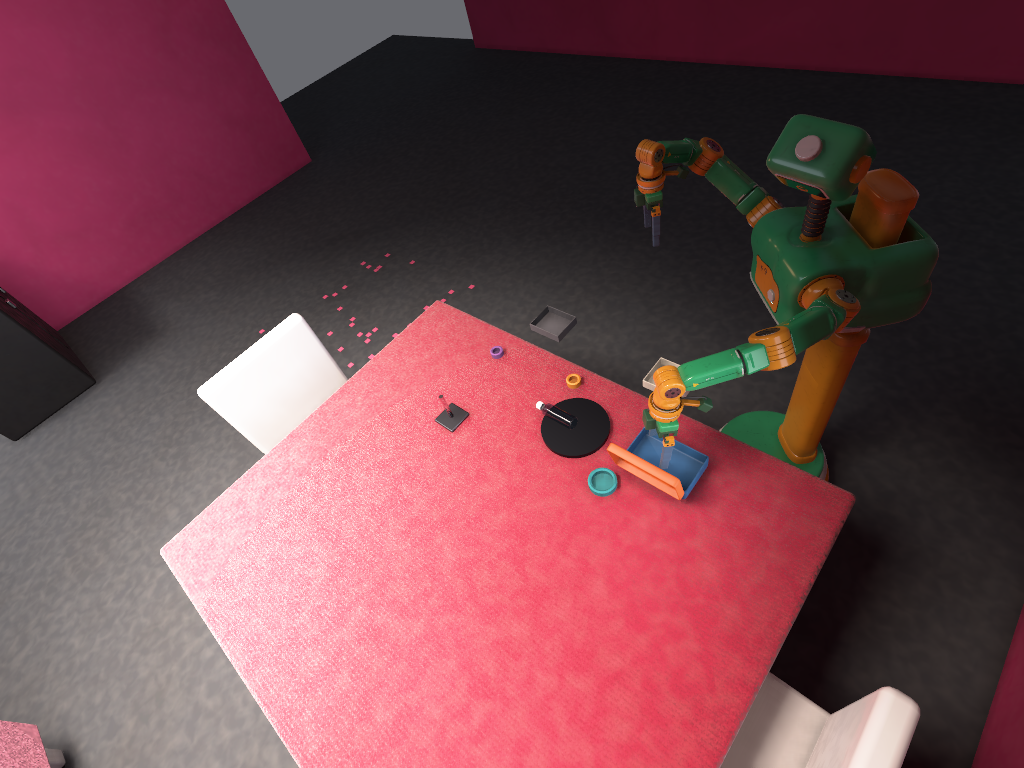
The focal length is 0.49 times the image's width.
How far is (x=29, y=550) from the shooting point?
2.609 metres

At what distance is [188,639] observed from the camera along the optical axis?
2.119m

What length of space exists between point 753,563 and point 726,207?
2529mm

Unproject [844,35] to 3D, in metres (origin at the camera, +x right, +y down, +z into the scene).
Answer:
(2.300, -2.411, 3.573)

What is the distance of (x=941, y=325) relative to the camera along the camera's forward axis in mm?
2252

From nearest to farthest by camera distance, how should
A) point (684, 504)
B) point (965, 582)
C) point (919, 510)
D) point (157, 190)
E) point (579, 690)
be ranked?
point (579, 690) < point (684, 504) < point (965, 582) < point (919, 510) < point (157, 190)

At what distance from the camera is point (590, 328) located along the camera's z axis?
2.705 meters

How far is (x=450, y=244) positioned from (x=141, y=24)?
8.708 feet

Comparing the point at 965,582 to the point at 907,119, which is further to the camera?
the point at 907,119

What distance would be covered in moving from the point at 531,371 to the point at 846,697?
1.352m

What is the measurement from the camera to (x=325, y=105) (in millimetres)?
5671

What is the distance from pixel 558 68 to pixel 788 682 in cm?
513.3

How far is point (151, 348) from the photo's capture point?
3489mm

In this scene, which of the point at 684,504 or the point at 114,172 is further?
the point at 114,172

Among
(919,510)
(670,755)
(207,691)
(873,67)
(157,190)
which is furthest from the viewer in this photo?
(157,190)

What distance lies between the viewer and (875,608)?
1.661m

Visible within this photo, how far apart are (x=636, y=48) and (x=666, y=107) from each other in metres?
1.047

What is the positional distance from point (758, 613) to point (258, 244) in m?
4.200

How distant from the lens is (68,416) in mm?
3225

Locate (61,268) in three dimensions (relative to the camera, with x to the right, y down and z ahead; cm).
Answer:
(-329.7, -84.5, 378.1)

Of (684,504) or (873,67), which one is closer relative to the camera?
(684,504)

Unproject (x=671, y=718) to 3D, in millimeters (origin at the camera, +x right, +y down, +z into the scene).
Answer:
(307, 645, 995)

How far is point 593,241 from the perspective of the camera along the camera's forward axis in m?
3.151
